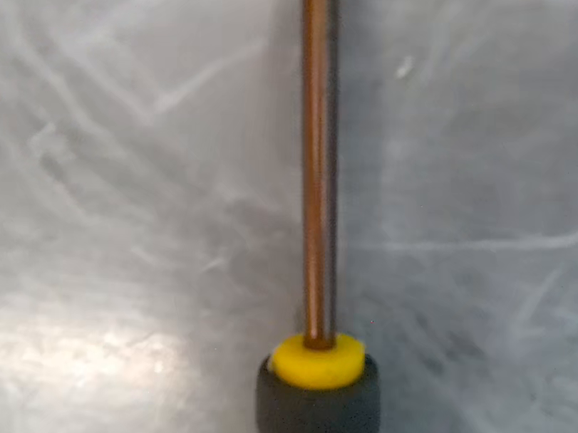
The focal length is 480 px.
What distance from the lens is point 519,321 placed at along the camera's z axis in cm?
7.8

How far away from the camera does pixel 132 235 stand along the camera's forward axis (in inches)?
3.07

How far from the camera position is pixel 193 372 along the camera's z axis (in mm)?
83

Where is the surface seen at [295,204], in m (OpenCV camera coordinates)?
(0.001, -0.001, 0.076)

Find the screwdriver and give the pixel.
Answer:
(317, 426)

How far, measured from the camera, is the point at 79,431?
0.087 metres

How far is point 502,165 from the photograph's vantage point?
0.073 m

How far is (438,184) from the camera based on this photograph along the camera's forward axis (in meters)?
0.074

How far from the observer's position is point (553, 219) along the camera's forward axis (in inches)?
2.91

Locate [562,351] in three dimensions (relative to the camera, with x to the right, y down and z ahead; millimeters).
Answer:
(48, 22, 79)

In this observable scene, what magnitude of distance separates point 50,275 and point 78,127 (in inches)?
0.91

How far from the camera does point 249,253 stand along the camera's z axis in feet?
0.255

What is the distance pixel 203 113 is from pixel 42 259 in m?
0.034

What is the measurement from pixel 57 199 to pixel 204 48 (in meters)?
0.031
